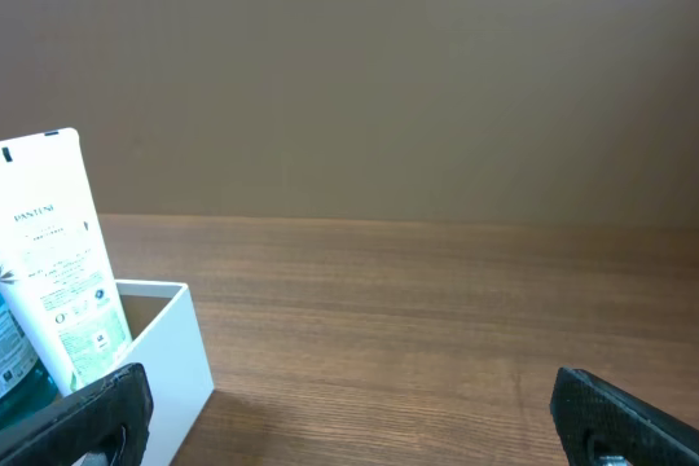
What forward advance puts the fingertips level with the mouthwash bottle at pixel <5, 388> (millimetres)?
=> 143
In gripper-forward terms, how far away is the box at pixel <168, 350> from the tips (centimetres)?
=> 14.4
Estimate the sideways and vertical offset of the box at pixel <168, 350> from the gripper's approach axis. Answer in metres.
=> 0.128 to the left / 0.113 down
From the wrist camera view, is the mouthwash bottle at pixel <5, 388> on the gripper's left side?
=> yes
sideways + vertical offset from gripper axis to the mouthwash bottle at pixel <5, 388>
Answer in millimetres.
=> 248 to the left / 148 down
